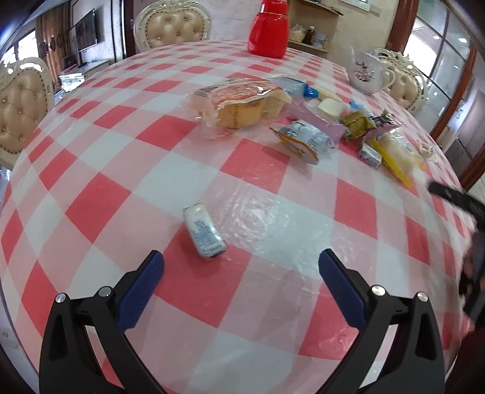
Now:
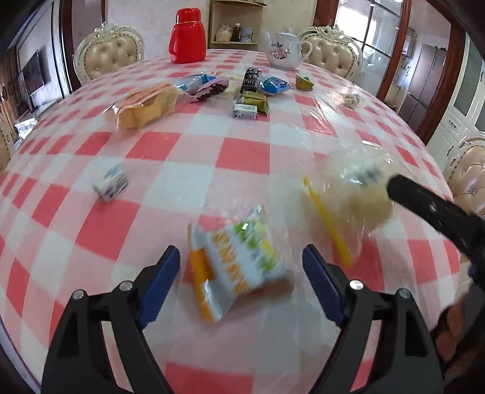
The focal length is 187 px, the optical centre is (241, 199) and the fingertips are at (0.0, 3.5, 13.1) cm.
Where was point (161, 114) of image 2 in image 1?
[260, 119]
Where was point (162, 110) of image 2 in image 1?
[261, 115]
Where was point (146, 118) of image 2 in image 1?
[247, 120]
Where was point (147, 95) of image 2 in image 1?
[254, 94]
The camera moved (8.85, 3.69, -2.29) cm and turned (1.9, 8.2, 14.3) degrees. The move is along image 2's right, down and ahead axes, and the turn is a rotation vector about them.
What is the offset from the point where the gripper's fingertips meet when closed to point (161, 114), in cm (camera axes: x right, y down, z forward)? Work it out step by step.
Match in image 1: (260, 119)
Lens distortion: too large to triangulate
Depth ≈ 24.3 cm
Right of the camera ≈ -12.1 cm
Down from the camera ≈ -12.9 cm
From the fingertips = (right, down, depth) − fingertips = (-12.1, -12.9, 24.3) − (0.0, 3.5, 13.1) = (-12.1, -16.4, 11.2) cm
Between the fingers? no
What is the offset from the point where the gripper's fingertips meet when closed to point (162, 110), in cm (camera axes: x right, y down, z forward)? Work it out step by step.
Match in image 1: (261, 115)
Lens distortion: too large to triangulate
Depth ≈ 23.8 cm
Right of the camera ≈ -11.7 cm
Down from the camera ≈ -13.2 cm
From the fingertips = (right, down, depth) − fingertips = (-11.7, -13.2, 23.8) − (0.0, 3.5, 13.1) = (-11.7, -16.7, 10.7) cm
Between the fingers? no
